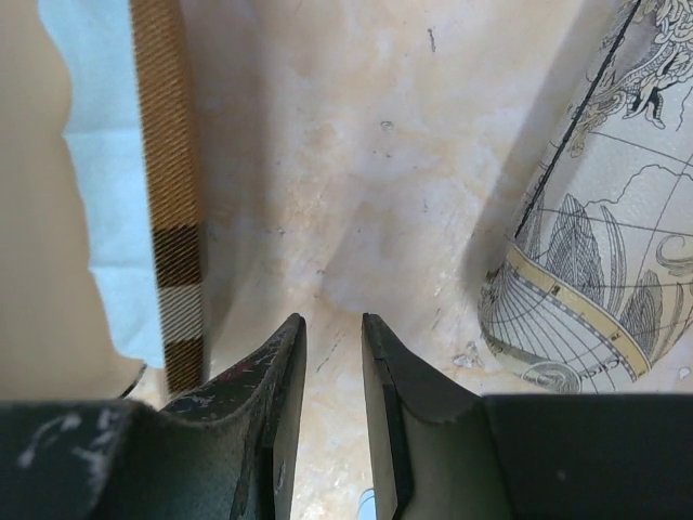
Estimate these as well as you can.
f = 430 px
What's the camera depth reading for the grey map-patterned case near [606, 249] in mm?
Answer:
116 millimeters.
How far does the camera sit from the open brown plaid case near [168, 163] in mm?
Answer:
107 millimeters.
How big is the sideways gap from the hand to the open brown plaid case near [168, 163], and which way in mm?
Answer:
Left by 41 millimeters.
